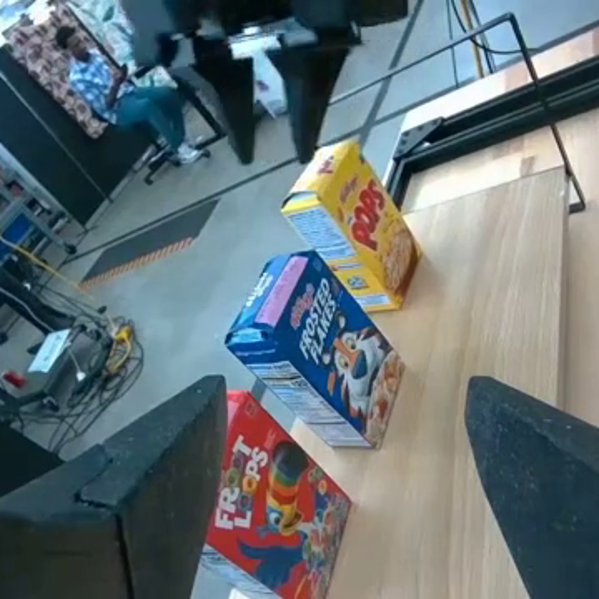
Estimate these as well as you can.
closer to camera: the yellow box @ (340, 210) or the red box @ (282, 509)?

Closer: the red box

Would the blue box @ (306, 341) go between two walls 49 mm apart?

no

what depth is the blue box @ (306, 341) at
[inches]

12.6 in, roughly.

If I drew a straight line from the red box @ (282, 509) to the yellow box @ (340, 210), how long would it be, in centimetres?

They're about 21.2 cm apart.

